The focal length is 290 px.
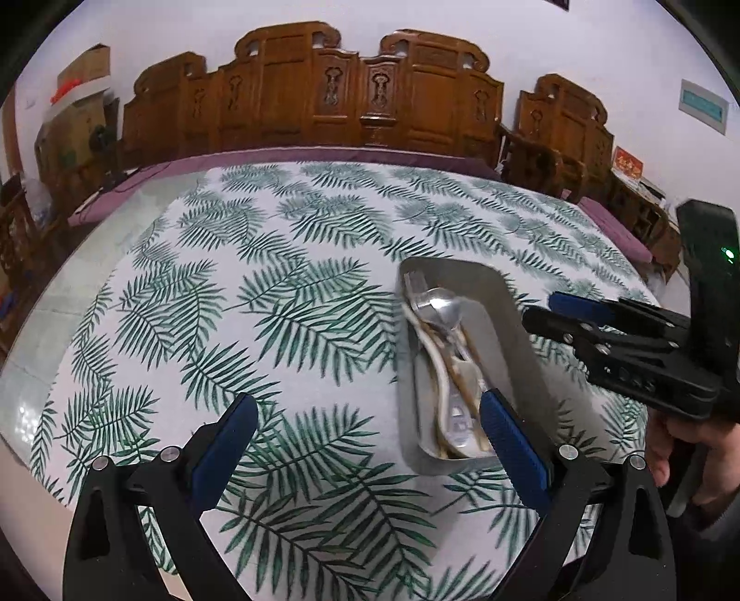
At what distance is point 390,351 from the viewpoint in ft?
0.92

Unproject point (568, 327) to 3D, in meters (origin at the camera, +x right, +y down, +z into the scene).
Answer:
(0.120, 0.008, 0.141)

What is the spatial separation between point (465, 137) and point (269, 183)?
1.04m

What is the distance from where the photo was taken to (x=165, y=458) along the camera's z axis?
65mm

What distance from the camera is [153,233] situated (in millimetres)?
404

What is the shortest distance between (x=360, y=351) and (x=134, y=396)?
24.7cm

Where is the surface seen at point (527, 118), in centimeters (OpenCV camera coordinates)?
(80.3, -99.6, 102.1)

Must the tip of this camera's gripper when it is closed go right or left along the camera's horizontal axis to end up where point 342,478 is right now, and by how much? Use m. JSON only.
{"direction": "left", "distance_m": 0.020}

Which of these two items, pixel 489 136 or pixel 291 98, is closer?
pixel 291 98

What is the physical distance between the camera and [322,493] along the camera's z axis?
0.603ft

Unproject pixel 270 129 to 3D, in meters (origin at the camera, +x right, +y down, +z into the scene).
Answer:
(-0.466, -0.871, 1.076)

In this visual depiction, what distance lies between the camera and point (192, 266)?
1.129 feet

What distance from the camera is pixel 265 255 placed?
36.5 centimetres

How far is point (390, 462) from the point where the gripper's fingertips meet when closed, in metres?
0.11

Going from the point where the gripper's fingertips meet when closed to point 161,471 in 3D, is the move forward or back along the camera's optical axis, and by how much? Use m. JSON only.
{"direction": "back", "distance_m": 0.072}

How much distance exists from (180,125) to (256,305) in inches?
58.33

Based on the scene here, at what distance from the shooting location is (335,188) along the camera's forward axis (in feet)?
1.72

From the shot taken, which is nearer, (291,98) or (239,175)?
(239,175)

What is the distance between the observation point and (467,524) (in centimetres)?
16.9

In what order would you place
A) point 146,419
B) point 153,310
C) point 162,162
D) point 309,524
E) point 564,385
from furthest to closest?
point 162,162, point 153,310, point 564,385, point 146,419, point 309,524

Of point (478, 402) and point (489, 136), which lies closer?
point (478, 402)

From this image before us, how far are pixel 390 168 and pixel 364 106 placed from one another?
713mm

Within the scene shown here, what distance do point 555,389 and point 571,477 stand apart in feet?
0.82

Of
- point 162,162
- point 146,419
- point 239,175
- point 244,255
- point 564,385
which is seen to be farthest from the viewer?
point 162,162

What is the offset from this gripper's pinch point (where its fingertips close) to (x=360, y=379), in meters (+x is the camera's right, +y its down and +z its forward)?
(-0.008, 0.024, 0.125)

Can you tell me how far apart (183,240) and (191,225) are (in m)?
0.05

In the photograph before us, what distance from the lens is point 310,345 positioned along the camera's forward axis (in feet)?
0.90
